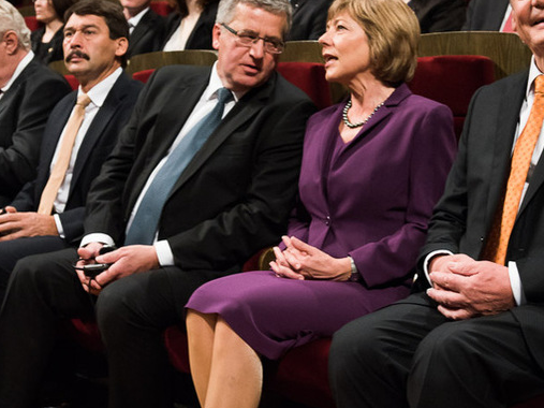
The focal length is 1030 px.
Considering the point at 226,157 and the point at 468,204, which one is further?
the point at 226,157

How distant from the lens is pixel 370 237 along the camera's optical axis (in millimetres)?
1385

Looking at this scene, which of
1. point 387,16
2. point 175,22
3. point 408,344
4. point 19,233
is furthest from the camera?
point 175,22

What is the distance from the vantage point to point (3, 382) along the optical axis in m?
1.53

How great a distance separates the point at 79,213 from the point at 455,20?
0.90 metres

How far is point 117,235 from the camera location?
1.63 meters

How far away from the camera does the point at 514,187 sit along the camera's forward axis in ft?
4.03

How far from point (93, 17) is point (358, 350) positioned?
3.27 feet

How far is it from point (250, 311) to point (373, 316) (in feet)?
0.52

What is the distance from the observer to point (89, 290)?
153 centimetres

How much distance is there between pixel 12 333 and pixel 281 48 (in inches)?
23.4

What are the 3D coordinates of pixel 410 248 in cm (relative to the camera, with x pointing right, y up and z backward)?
(18, -6, -135)

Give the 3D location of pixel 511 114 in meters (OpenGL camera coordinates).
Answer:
(0.29, 0.11, -1.27)

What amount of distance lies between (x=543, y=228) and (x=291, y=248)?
326mm

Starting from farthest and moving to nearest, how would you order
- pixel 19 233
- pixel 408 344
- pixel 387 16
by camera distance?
1. pixel 19 233
2. pixel 387 16
3. pixel 408 344

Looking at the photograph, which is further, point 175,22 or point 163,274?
point 175,22

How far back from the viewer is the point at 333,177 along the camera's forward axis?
1.40 metres

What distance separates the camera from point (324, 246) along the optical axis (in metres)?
1.41

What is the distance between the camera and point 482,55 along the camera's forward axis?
1565 mm

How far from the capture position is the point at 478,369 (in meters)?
1.05

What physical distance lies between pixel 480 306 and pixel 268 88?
557 millimetres

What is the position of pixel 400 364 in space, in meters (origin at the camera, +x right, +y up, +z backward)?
(0.14, -0.17, -1.14)

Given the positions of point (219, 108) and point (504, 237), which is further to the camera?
point (219, 108)
